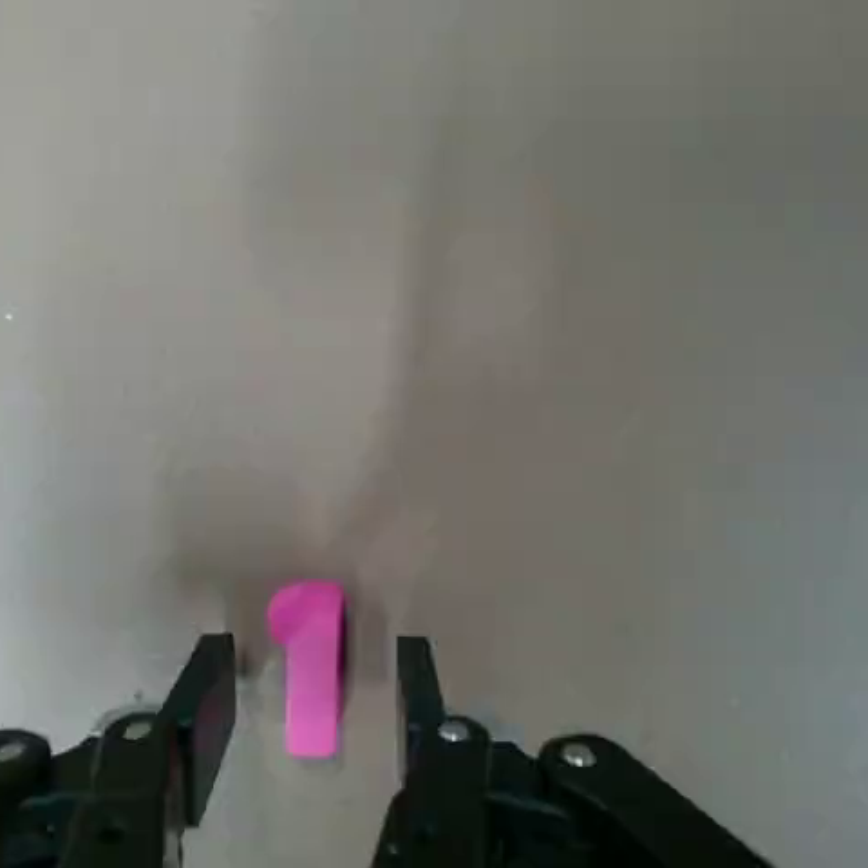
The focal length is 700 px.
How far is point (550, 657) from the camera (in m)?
0.164
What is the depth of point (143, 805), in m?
0.083
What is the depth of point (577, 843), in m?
0.095
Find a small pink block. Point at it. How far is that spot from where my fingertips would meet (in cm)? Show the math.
Where the fingertips would meet: at (316, 671), depth ≈ 15.6 cm
Small pink block: at (304, 613), depth ≈ 15.3 cm
Ahead = object depth - fingertip depth = 15.3 - 15.6 = -0.3 cm
Right of the fingertips ≈ -0.3 cm
Down from the fingertips ≈ -1.4 cm
Distance = √(ahead² + right² + down²) = √((-0.3)² + (-0.3)² + (-1.4)²) = 1.5 cm
